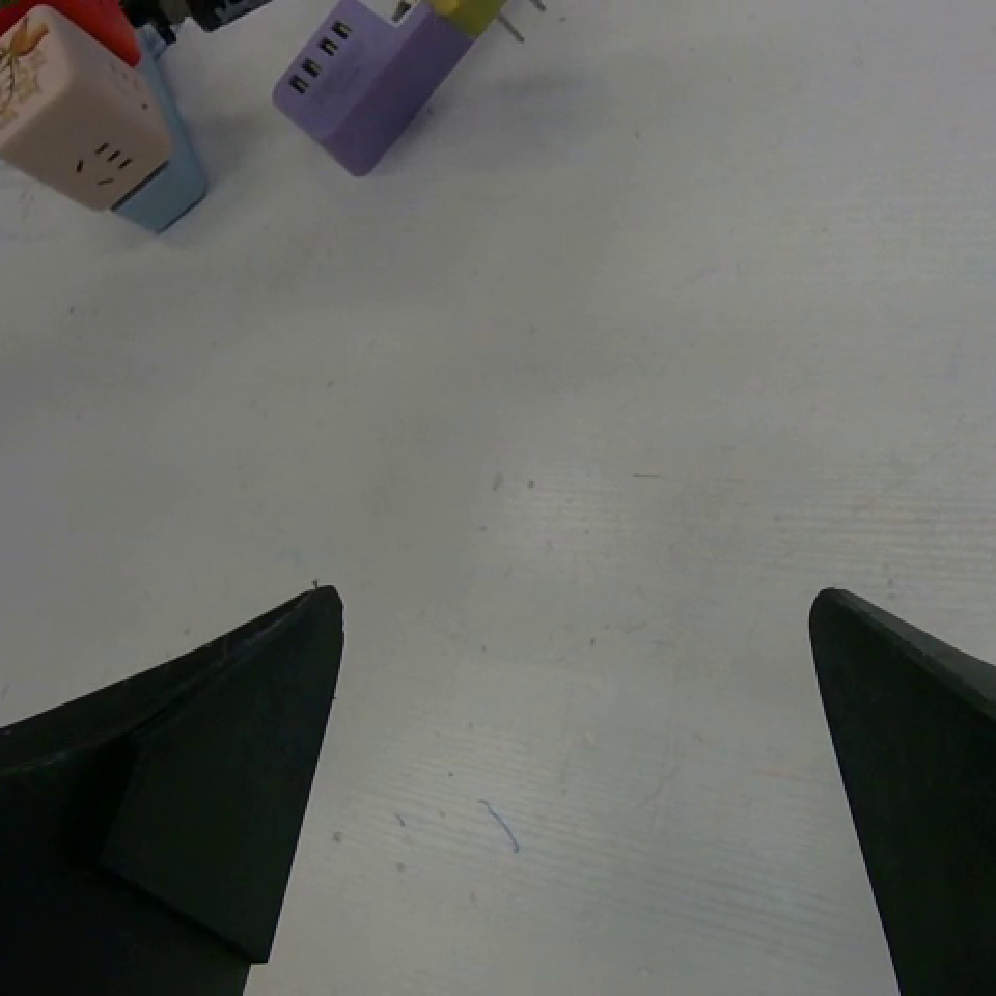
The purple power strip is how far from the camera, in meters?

0.356 m

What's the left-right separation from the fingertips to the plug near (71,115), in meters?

left 0.225 m

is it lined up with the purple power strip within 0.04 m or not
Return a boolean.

false

